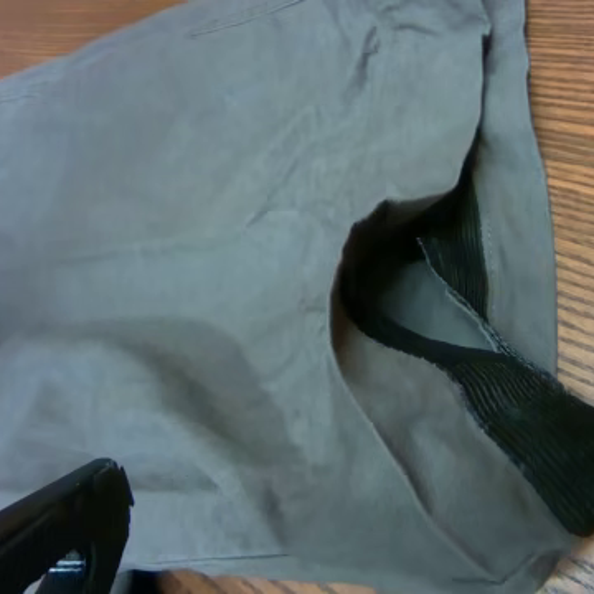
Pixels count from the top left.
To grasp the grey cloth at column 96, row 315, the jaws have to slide left.
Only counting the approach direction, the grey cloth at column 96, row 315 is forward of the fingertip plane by 6.4 inches.
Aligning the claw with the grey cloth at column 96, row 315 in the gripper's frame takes 5.3 inches to the left and 1.9 inches down.
